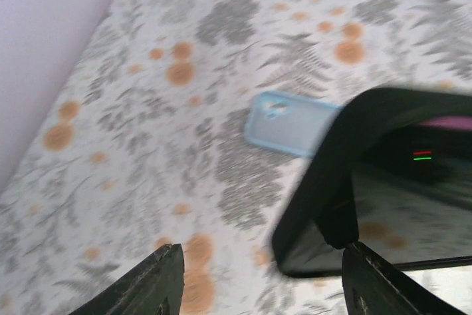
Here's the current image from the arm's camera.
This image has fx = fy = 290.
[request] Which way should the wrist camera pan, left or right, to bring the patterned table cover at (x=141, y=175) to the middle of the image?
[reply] Left
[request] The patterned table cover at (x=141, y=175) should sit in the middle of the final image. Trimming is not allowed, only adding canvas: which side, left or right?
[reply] Left
